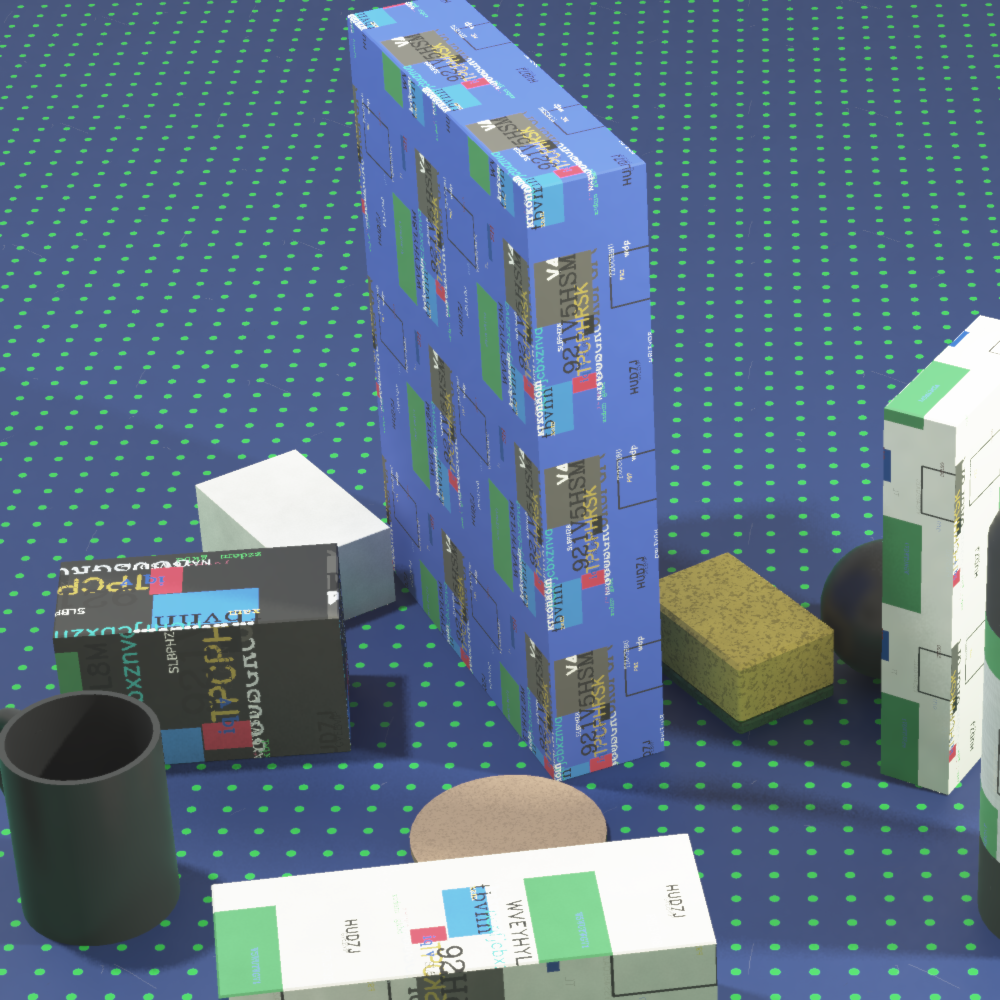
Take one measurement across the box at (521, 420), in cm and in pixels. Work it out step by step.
Physical span ≈ 34.2 cm
Edge pixels: (490, 23), (550, 774)
Span in the image = √((550 - 490)² + (774 - 23)²) = 753 px
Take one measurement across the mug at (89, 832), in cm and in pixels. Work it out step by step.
Physical span ≈ 11.0 cm
Edge pixels: (72, 692), (103, 944)
Span in the image = √((103 - 72)² + (944 - 692)²) = 254 px
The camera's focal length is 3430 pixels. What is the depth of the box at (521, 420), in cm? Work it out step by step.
Depth = focal length × physical span / span in the image = 3430 × 34.2 / 753 = 155.8 cm
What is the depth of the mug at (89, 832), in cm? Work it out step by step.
Depth = focal length × physical span / span in the image = 3430 × 11.0 / 254 = 148.5 cm
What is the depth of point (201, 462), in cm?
183.0
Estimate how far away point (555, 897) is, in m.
1.37
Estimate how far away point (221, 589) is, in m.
1.58
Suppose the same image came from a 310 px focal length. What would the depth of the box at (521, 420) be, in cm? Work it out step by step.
Depth = focal length × physical span / span in the image = 310 × 34.2 / 753 = 14.1 cm
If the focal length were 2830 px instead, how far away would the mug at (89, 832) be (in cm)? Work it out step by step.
Depth = focal length × physical span / span in the image = 2830 × 11.0 / 254 = 122.6 cm
